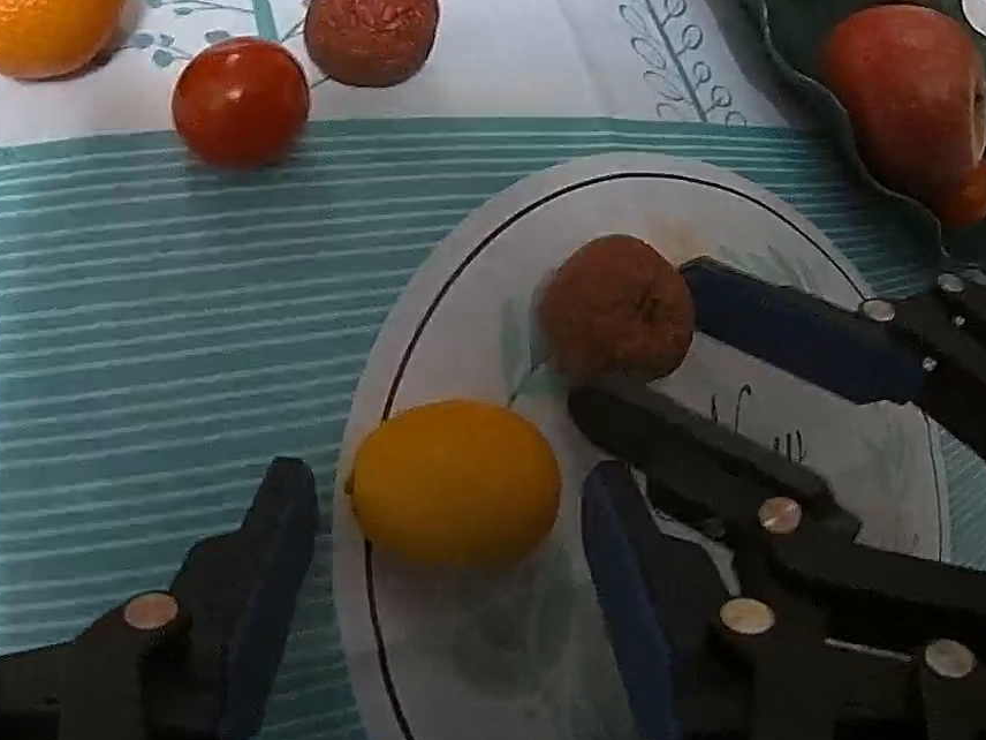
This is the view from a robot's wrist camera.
**Would nudging the wrinkled brown fruit at (x=613, y=307) rightward in the camera's view give it more room from the dark wrinkled fruit at (x=370, y=31)?**
Yes.

**Scanning the photo bottom row first and moving up, which gets encountered later, the wrinkled brown fruit at (x=613, y=307) or the dark wrinkled fruit at (x=370, y=31)?**
The dark wrinkled fruit.

**If the wrinkled brown fruit at (x=613, y=307) were slid straight toward the yellow fruit at (x=453, y=484), would it move left or right across the image?**
Left.

